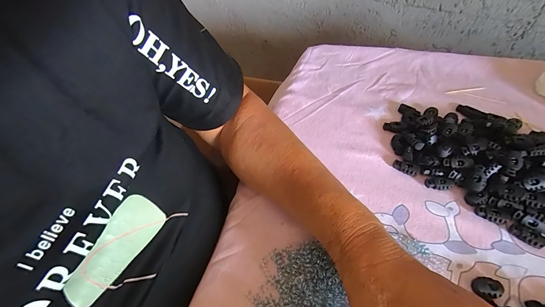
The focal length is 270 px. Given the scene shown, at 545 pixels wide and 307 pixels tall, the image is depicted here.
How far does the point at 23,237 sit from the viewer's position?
0.490ft

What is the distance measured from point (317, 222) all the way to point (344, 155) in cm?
14.8

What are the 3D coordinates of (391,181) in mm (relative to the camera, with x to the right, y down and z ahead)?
(139, 33, 314)

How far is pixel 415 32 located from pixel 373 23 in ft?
0.362

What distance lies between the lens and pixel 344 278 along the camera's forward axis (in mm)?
190

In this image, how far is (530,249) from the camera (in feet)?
0.853

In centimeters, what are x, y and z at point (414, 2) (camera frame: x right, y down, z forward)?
(35.1, -37.3, 66.5)

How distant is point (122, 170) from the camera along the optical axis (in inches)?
7.50

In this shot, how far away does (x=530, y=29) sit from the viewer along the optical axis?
0.603m

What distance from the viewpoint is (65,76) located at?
0.522 ft

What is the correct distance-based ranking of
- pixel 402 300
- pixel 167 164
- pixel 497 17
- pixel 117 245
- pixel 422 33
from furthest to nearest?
pixel 422 33, pixel 497 17, pixel 167 164, pixel 117 245, pixel 402 300

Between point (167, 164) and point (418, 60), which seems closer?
point (167, 164)

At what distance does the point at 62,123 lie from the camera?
0.527ft

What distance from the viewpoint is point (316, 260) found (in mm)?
256

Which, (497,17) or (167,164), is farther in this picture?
(497,17)

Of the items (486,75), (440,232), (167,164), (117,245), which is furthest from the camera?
(486,75)

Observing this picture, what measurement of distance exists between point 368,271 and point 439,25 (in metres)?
0.731

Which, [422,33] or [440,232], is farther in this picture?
[422,33]

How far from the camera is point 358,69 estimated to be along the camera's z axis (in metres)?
0.449

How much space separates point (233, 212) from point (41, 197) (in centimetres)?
17.8

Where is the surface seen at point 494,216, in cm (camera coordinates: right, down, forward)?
(23.0, 6.5, 27.8)

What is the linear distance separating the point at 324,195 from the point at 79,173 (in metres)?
0.176

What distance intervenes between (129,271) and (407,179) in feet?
0.974
